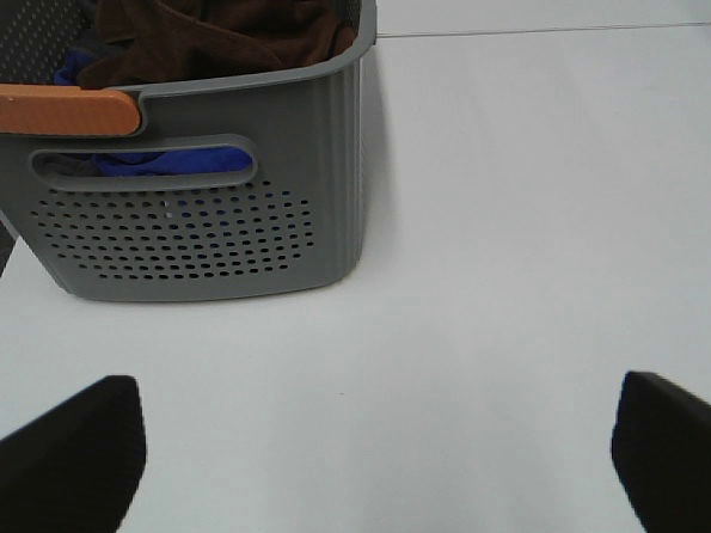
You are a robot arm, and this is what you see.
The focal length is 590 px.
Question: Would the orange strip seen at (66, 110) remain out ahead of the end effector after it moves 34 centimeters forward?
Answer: no

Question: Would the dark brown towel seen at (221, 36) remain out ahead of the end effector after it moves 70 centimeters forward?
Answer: no

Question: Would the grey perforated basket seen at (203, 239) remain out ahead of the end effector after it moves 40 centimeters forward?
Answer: no

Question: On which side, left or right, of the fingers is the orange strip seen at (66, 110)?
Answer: left

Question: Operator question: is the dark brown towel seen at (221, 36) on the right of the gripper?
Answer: no

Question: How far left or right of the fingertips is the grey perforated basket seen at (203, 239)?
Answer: 4 inches left

